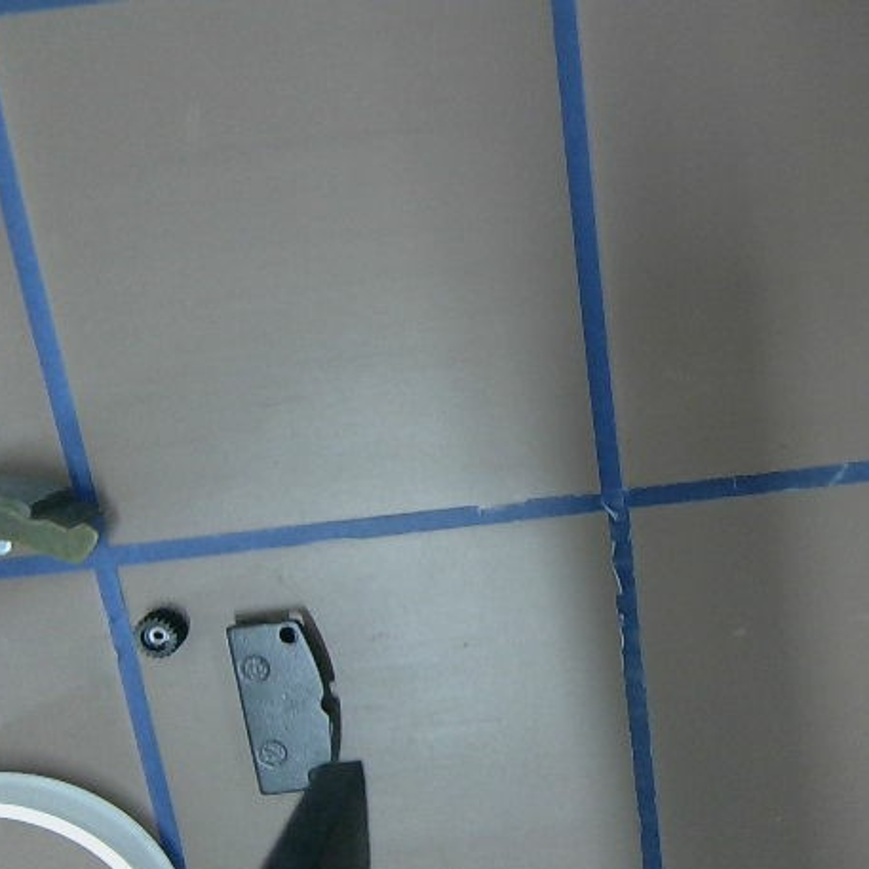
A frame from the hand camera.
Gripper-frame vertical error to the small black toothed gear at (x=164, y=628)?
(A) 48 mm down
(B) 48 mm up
(A)
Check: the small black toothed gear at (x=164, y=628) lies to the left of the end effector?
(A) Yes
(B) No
(A)
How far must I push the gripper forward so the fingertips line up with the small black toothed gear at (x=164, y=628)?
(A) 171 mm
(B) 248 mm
(B)
